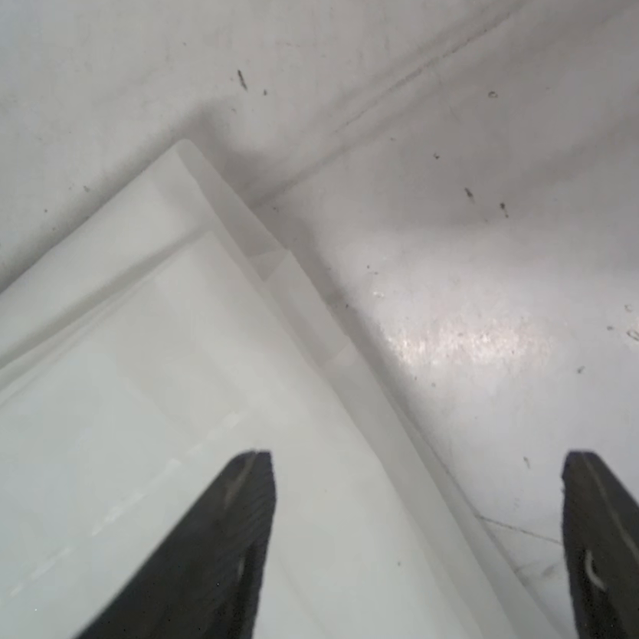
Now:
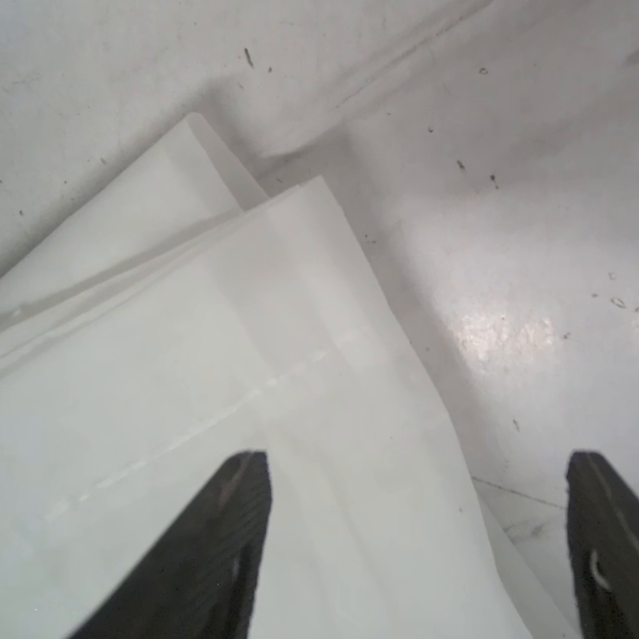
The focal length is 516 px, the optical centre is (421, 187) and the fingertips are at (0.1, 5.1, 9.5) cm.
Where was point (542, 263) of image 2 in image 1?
[554, 295]
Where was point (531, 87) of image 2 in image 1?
[543, 111]
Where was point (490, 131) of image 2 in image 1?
[500, 157]
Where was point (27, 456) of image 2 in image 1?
[7, 505]
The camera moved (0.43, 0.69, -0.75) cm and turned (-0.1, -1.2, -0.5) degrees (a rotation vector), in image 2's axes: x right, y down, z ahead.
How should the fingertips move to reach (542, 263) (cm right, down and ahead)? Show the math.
In image 1: (554, 295)
Lens distortion: small
Corrected for the turn = (554, 295) rotated by (0.1, 1.2, 0.5) degrees = (565, 296)
Parallax in y = 296 - 263 = 33 px
Pixels from centre = 296 - 187 = 109 px
Depth = (focal length * move down - pixels from centre * move ahead) / parallax = (516 * 0.69 - 109 * (-0.75)) / 33 = (356.04 - (-81.75)) / 33 = 437.79 / 33 = 13.3 cm
Right of the camera: about 3.1 cm
Down from the camera: about 1.8 cm
From the fingertips = (right, down, depth) - fingertips = (3.1, 1.8, 13.3) - (0.1, 5.1, 9.5) = (3.0, -3.3, 3.8) cm
Between the fingers? no
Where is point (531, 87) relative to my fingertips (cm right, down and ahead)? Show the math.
In image 1: (543, 111)
Lens distortion: small, but non-square pixels can throw off triangulation
Depth: about 13.3 cm
Right of the camera: about 2.8 cm
Down from the camera: about -2.4 cm
From the fingertips = (right, down, depth) - fingertips = (2.8, -2.4, 13.3) - (0.1, 5.1, 9.5) = (2.7, -7.5, 3.8) cm
Between the fingers? no
